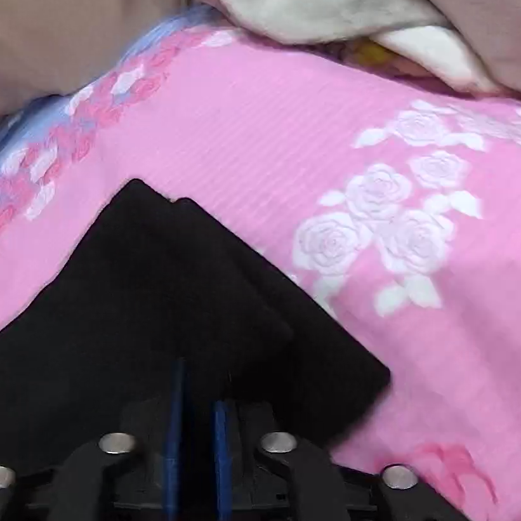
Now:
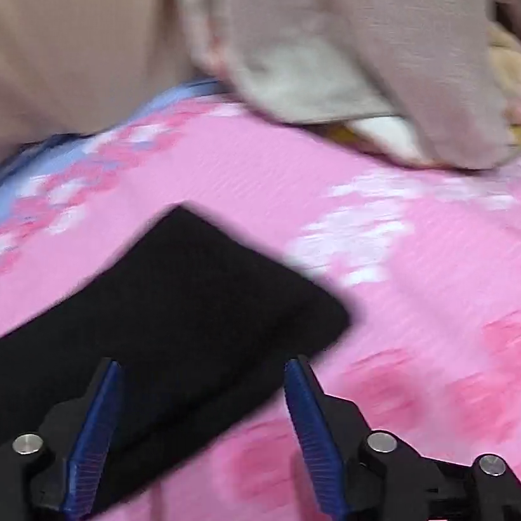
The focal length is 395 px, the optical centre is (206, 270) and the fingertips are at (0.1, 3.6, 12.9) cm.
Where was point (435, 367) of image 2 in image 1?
[520, 481]
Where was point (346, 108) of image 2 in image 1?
[371, 17]
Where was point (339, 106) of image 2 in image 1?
[361, 16]
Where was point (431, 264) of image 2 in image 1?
[512, 269]
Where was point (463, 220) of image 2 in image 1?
out of view
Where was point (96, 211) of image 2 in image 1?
[71, 185]
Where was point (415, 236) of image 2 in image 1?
[486, 215]
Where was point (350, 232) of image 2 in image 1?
[388, 210]
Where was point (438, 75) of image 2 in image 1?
out of view
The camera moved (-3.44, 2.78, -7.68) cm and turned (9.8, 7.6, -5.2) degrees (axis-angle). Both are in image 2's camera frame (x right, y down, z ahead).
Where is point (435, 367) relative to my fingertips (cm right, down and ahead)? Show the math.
Same point in image 1: (520, 481)
Lens distortion: too large to triangulate
Estimated depth ≈ 13.7 cm
Right of the camera ≈ 9.3 cm
Down from the camera ≈ 4.0 cm
From the fingertips = (right, down, depth) - fingertips = (9.3, 4.0, 13.7) - (0.1, 3.6, 12.9) = (9.2, 0.4, 0.8) cm
Is that point where the fingertips would close? no
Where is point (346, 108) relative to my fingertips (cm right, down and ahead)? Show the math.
Same point in image 1: (371, 17)
Lens distortion: too large to triangulate
Estimated depth ≈ 29.9 cm
Right of the camera ≈ 11.8 cm
Down from the camera ≈ -13.7 cm
From the fingertips = (right, down, depth) - fingertips = (11.8, -13.7, 29.9) - (0.1, 3.6, 12.9) = (11.7, -17.3, 17.0) cm
Is that point where the fingertips would close? no
